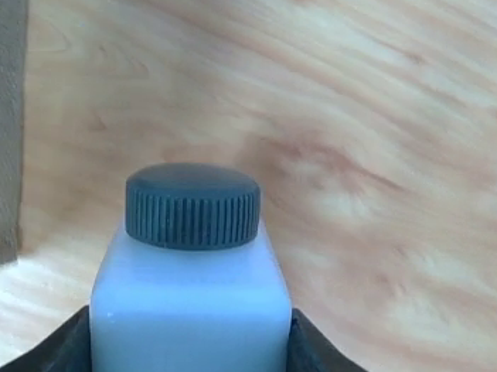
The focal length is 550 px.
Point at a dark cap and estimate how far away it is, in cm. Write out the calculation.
Position in the image: (184, 207)
Edge pixels: (126, 206), (259, 206)
Span in the image = 259 - 126 = 133 px
Actual span ~ 3.4 cm
Depth = focal length * actual span / span in the image = 550 * 3.4 / 133 = 14.1 cm
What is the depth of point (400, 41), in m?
0.217
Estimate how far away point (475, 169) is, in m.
0.225
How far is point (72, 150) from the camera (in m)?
0.220
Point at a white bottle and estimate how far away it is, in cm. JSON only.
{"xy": [190, 310], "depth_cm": 11.7}
